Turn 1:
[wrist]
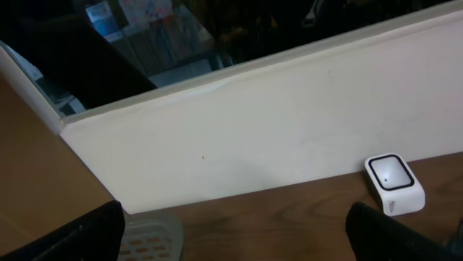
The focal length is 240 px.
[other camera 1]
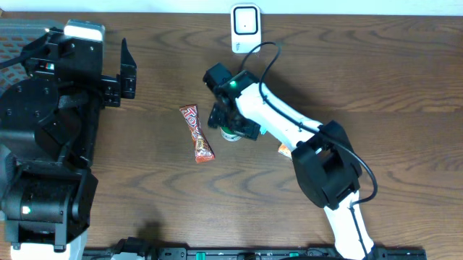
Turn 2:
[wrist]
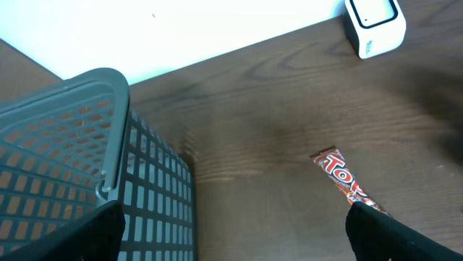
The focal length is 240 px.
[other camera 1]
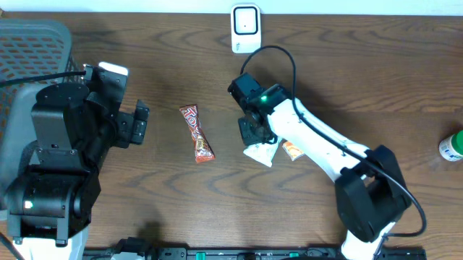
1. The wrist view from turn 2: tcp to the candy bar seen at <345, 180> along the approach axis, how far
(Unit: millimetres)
Roughly 256mm.
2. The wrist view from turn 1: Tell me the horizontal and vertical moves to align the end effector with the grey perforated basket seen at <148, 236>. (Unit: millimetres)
Move the gripper 141mm to the left and 258mm down.
